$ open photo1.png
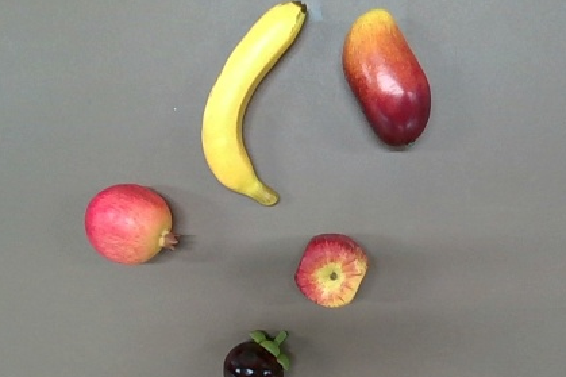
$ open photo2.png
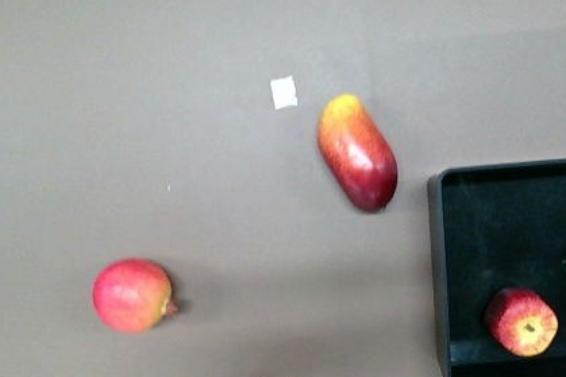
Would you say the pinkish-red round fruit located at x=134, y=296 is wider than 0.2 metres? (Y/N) N
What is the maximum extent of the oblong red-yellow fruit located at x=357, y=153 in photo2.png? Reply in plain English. Looks like 0.117 metres.
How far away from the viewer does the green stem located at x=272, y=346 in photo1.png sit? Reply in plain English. Estimated at 0.534 metres.
